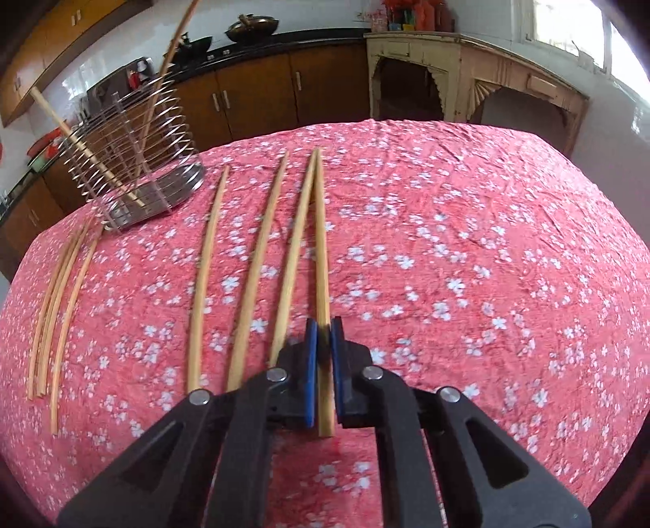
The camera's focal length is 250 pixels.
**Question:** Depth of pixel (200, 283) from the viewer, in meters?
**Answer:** Around 0.15 m.

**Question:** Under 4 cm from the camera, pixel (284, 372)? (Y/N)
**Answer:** N.

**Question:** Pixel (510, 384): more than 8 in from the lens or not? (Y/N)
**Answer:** N.

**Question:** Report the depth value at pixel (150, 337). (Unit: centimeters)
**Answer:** It's about 13 cm away.

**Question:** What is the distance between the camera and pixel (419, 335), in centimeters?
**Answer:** 12 cm.

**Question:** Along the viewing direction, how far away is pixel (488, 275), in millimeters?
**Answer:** About 136 mm.

